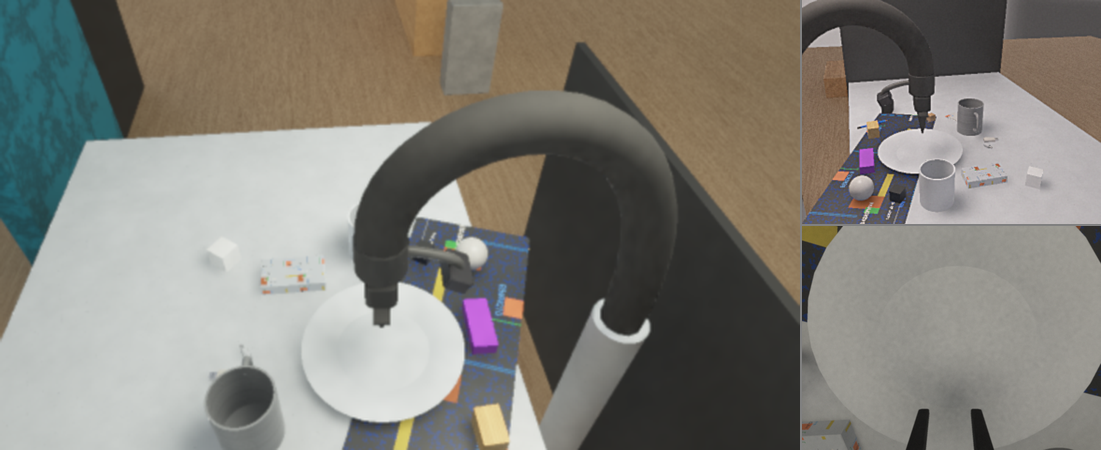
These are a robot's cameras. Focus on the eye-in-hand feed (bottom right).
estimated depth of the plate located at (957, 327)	18.1 cm
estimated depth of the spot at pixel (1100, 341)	17.2 cm
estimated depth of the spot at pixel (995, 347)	18.9 cm
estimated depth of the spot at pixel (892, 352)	19.3 cm
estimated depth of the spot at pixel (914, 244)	14.8 cm
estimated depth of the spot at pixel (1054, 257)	14.8 cm
